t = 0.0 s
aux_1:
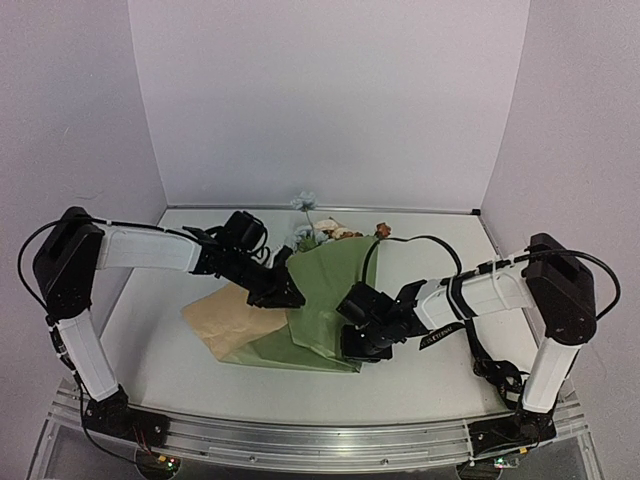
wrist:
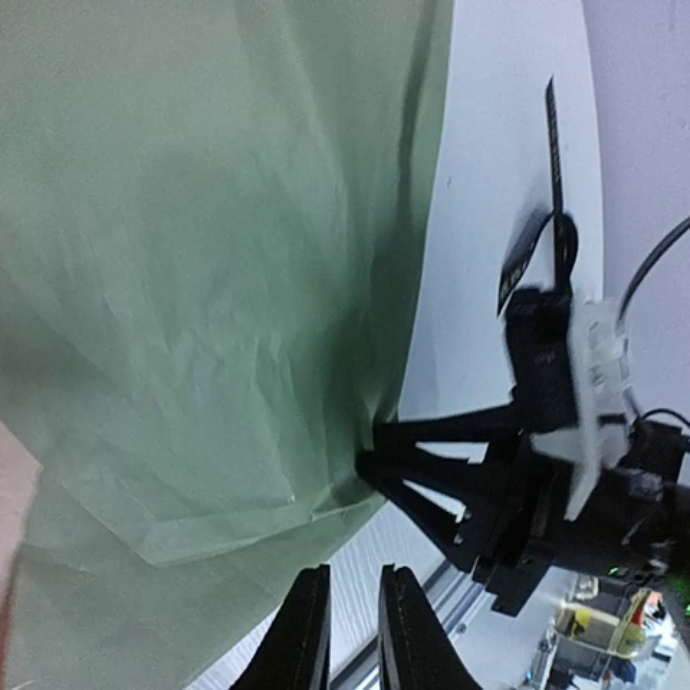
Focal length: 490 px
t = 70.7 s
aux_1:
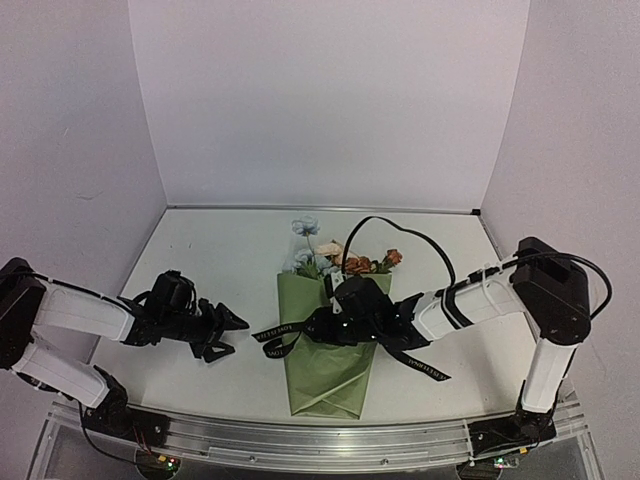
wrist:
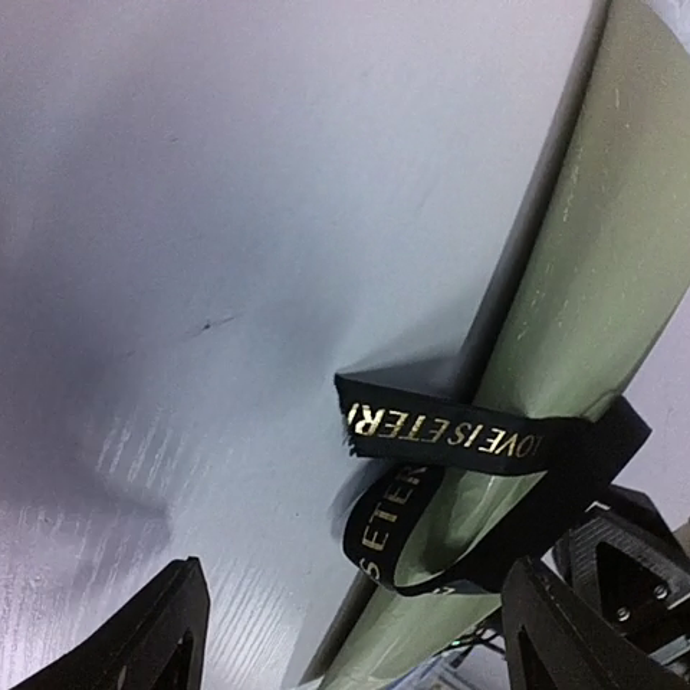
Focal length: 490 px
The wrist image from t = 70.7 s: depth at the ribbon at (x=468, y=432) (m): 0.155
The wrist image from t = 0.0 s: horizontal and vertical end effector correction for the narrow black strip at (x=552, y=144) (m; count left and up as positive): [-0.175, +0.073]
